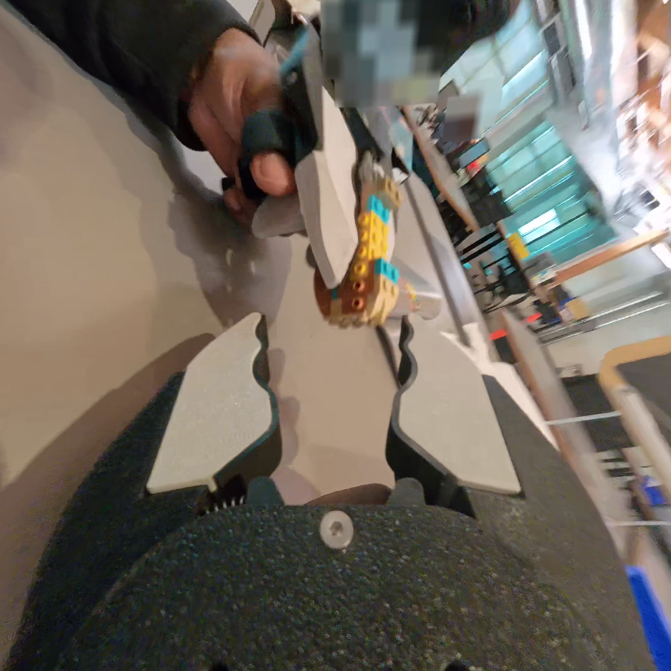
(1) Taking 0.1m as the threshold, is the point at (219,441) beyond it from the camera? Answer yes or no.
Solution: no
